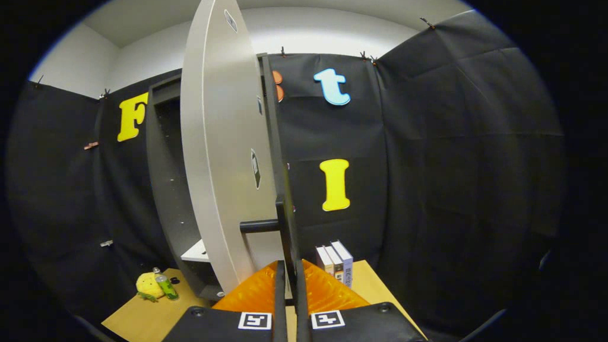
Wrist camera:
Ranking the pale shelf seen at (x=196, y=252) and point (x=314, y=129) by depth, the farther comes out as point (x=314, y=129).
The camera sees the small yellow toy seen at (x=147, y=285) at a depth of 16.8 inches.
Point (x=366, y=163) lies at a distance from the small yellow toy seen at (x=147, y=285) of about 47.5 inches.
